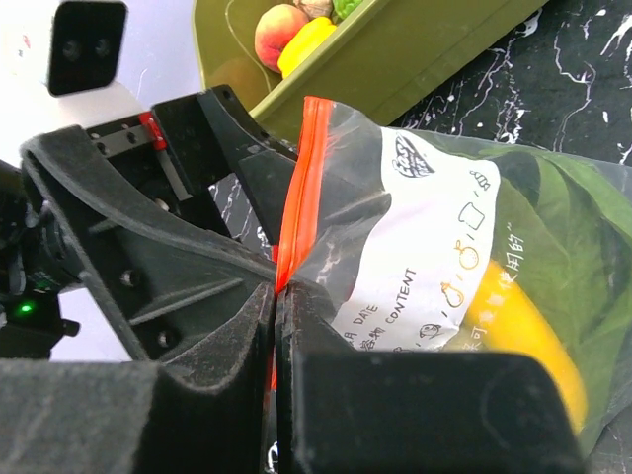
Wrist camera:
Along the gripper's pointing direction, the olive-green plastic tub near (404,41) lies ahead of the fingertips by 27.3 centimeters.
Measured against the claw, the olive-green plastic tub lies right.
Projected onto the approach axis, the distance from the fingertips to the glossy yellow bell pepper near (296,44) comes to 40.9 centimeters.
